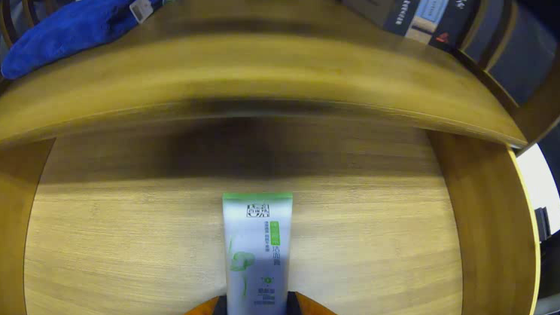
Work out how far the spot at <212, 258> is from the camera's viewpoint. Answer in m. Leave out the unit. 0.178
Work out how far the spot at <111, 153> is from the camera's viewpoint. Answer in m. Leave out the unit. 0.229
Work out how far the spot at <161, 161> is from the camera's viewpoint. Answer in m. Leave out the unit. 0.227
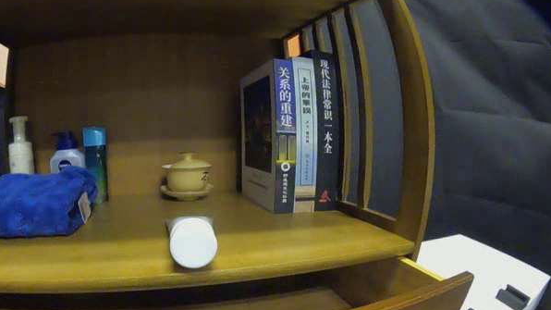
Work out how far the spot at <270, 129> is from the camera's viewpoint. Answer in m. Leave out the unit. 0.460
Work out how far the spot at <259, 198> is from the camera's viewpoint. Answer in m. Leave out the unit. 0.492
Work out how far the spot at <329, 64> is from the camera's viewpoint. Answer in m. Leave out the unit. 0.476
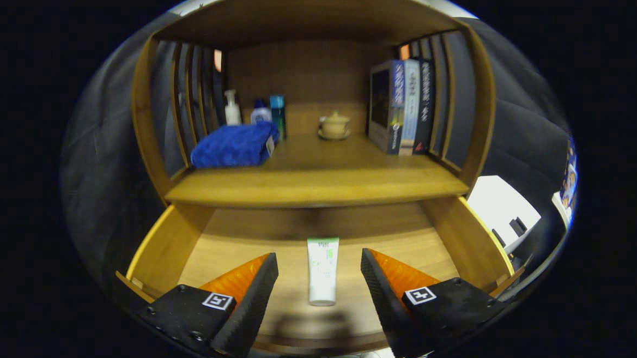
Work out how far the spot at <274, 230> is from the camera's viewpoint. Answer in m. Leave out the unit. 0.331
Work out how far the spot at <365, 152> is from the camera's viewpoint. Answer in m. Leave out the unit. 0.404
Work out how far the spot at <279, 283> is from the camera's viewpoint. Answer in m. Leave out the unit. 0.225
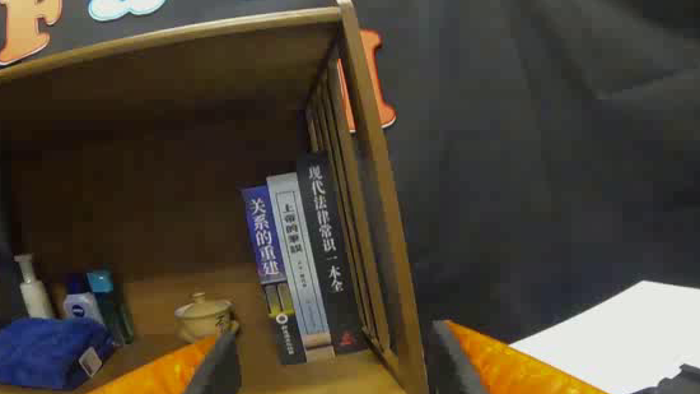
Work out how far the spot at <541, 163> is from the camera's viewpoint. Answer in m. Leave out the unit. 1.285
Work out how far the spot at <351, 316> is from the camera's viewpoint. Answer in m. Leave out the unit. 0.495
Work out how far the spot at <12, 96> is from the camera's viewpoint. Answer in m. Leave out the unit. 0.325
